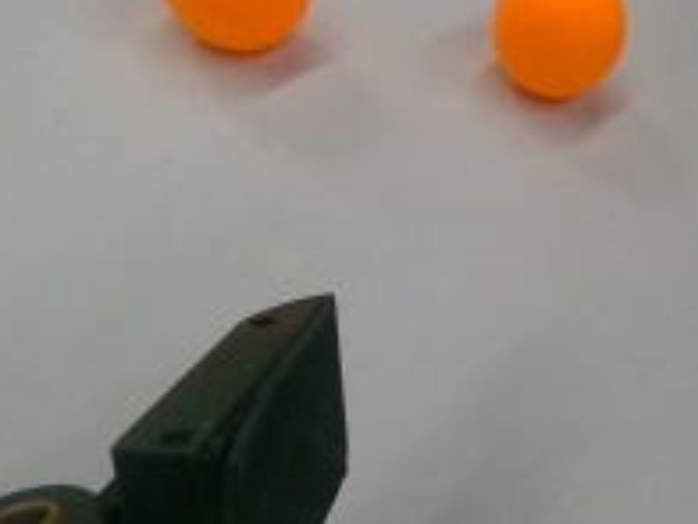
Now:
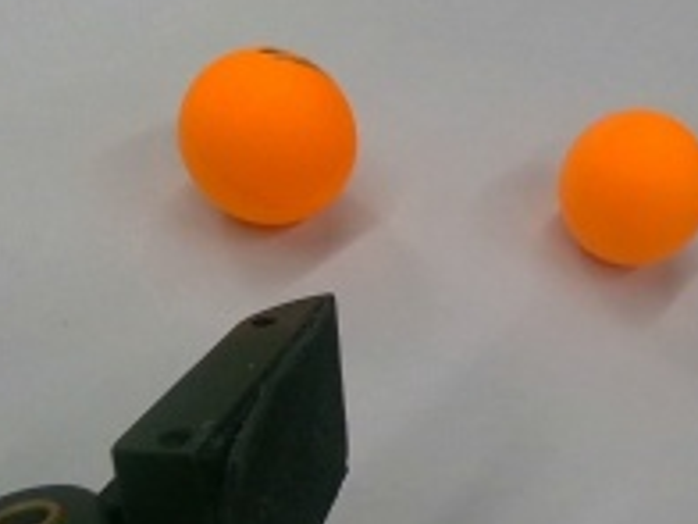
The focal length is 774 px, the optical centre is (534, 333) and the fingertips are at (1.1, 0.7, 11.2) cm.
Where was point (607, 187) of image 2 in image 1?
[536, 27]
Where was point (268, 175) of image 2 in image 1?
out of view
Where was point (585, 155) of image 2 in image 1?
out of view
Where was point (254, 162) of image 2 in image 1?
out of view
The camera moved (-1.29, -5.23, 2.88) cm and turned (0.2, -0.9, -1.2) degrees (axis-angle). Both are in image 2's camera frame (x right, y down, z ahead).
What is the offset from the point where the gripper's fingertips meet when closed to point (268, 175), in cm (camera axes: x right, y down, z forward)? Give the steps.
In image 1: out of view, so can't triangulate
Depth ≈ 17.0 cm
Right of the camera = (x - centre x) · depth / focal length = (268 - 534) · 17.0 / 774 = -5.8 cm
Down from the camera = (y - centre y) · depth / focal length = (175 - 333) · 17.0 / 774 = -3.5 cm
Offset = (right, down, depth) - fingertips = (-5.8, -3.5, 17.0) - (1.1, 0.7, 11.2) = (-6.9, -4.2, 5.8) cm
Would the fingertips close on that exact spot? no
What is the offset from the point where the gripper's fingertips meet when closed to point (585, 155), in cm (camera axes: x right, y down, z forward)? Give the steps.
In image 1: out of view, so can't triangulate
Depth ≈ 19.6 cm
Right of the camera = (x - centre x) · depth / focal length = (585 - 534) · 19.6 / 774 = 1.3 cm
Down from the camera = (y - centre y) · depth / focal length = (155 - 333) · 19.6 / 774 = -4.5 cm
Offset = (right, down, depth) - fingertips = (1.3, -4.5, 19.6) - (1.1, 0.7, 11.2) = (0.2, -5.2, 8.4) cm
Would the fingertips close on that exact spot? no
